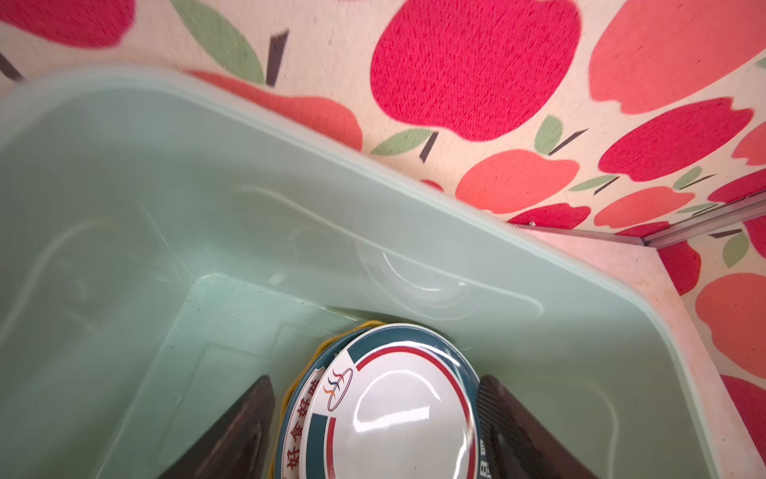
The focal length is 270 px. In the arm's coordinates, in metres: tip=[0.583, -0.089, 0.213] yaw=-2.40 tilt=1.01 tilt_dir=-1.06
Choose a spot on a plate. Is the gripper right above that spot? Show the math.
Plate: at (392, 421)
Where the gripper would land: (309, 391)
Offset right in the image: about 0.082 m
Offset up in the image: about -0.025 m
Image right, in the arm's axes = (cos(yaw), sin(yaw)) = (cos(-2.40), sin(-2.40)) = (-0.737, -0.675)
Image up, in the arm's axes = (-sin(yaw), cos(yaw)) = (0.675, -0.737)
Move = offset right * image right + offset up * image up = 0.082 * (-0.737, -0.675) + (-0.025) * (0.675, -0.737) = (-0.077, -0.037) m
Target = tip + move = (0.583, -0.089) + (-0.077, -0.037) = (0.506, -0.126) m
Length of the move = sqrt((-0.077)^2 + (-0.037)^2) = 0.085 m
Lined up (within 0.02 m)? 0.085 >= 0.02, so no
